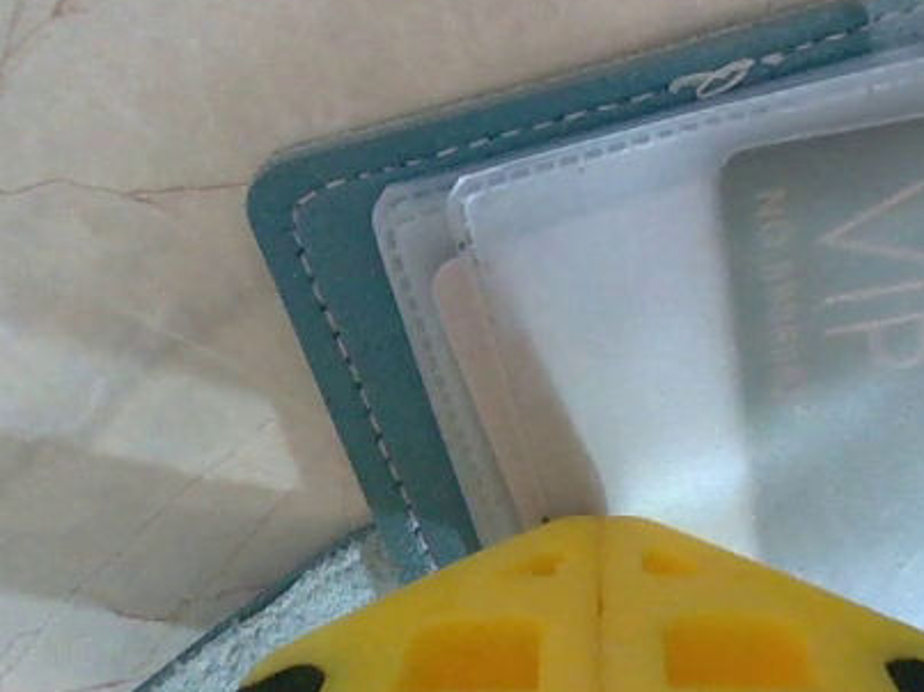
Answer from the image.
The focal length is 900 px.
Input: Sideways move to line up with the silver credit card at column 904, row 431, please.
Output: 0.032 m right
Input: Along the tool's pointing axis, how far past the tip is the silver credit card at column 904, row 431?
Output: 0.006 m
